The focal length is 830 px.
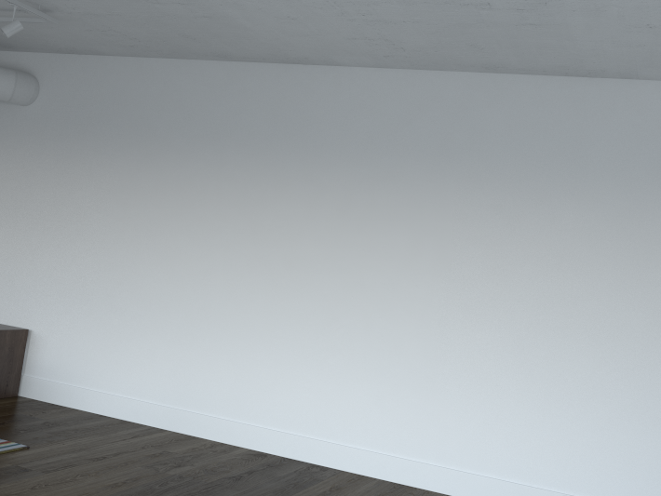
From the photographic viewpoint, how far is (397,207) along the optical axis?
6.52 m

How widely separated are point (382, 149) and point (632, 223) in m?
2.02

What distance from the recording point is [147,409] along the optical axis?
7.26 m

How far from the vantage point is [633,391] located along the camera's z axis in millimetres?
5724

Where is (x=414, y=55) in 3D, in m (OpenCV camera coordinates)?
(0.63, -1.45, 6.14)

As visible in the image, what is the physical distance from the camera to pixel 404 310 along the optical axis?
644 centimetres

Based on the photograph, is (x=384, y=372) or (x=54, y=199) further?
(x=54, y=199)

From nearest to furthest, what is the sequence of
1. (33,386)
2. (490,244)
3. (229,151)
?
1. (490,244)
2. (229,151)
3. (33,386)

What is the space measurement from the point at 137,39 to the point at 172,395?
3.03 m

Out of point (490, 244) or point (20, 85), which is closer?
point (490, 244)

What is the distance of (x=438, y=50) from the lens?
5.91 metres

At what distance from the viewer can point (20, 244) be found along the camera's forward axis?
798cm

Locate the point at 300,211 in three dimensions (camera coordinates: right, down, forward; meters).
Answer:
(-0.25, -0.30, 6.86)

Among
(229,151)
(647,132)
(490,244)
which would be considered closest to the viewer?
(647,132)

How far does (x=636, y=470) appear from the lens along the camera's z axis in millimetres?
5681

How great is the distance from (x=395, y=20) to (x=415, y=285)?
6.86 ft

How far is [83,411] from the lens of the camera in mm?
7487

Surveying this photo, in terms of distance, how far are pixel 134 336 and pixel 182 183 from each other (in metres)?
1.40

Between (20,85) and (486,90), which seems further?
(20,85)

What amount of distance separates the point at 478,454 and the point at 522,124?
2.50 metres

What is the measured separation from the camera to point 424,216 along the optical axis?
21.1 feet

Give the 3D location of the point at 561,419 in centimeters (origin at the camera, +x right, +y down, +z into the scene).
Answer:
(167, 124, 590)

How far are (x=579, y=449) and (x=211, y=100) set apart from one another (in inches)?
164
